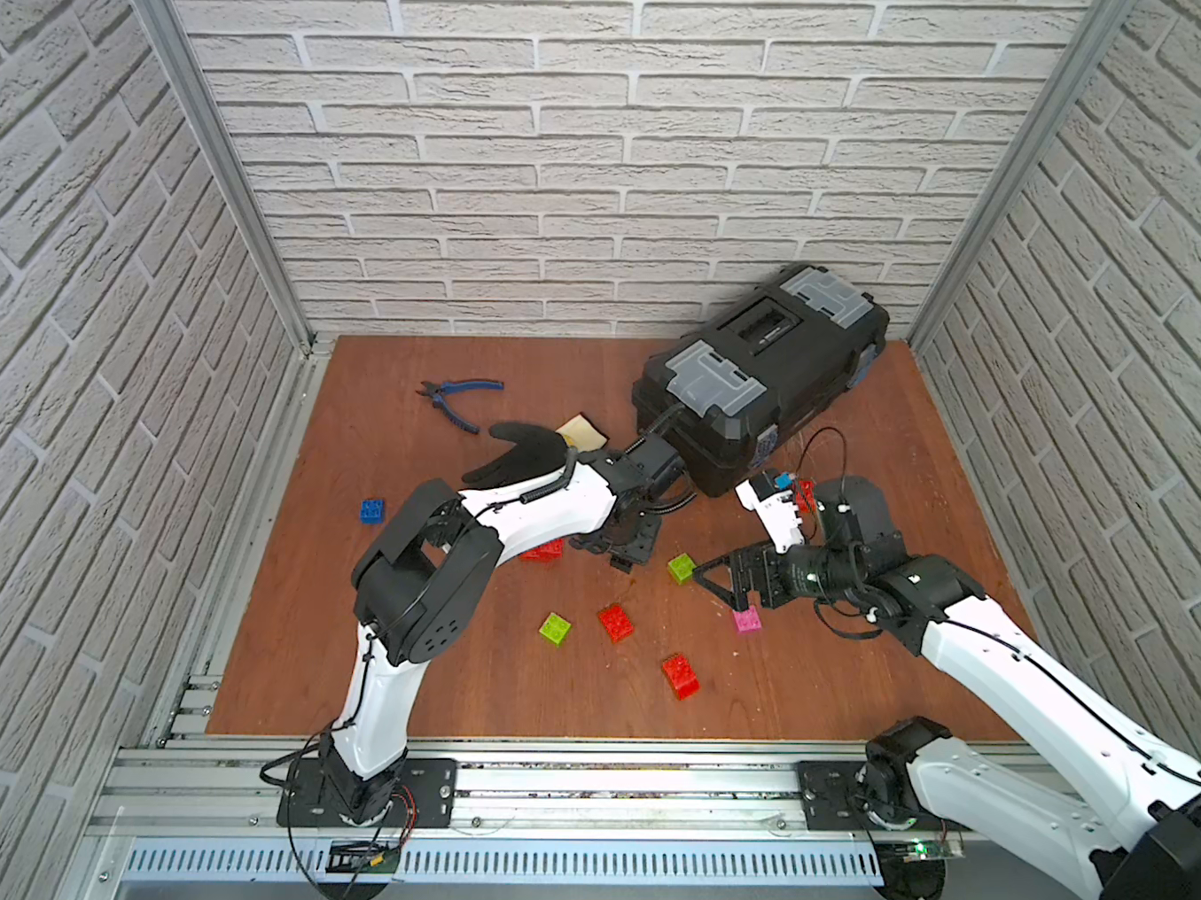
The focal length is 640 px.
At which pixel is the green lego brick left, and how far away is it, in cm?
(554, 628), 86.8 cm
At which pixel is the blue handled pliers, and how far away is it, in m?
(438, 393), 1.125 m
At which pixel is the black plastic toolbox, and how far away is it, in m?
(793, 338), 0.998 m
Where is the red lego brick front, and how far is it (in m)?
(682, 676), 0.832 m
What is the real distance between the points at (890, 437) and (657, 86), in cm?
68.6
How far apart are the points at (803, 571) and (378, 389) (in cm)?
78.9
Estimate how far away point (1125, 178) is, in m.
0.794
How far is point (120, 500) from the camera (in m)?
0.771
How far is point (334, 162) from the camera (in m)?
0.994
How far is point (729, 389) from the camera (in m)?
0.922
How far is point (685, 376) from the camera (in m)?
0.939
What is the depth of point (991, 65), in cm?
87.9
